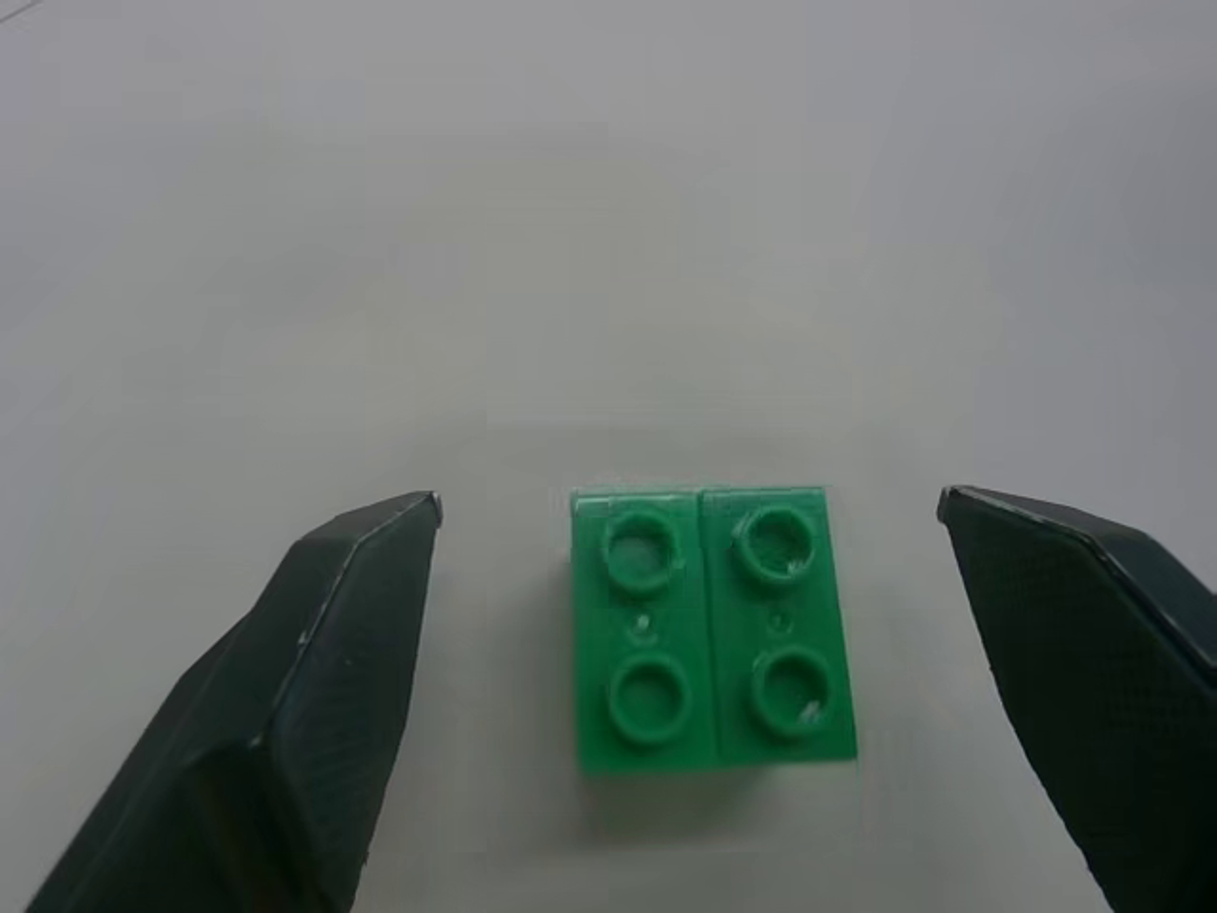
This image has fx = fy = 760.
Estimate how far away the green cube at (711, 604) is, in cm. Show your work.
True size ≈ 3.2 cm
Opposite edges: (708, 490), (717, 766)
Apparent size = √((717 − 708)² + (766 − 490)²) = 276 px
Distance from the camera = focal length × true size ÷ apparent size = 760 × 3.2 ÷ 276 = 8.8 cm
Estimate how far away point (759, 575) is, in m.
0.088
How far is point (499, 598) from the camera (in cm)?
10.4
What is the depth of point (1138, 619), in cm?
6.4
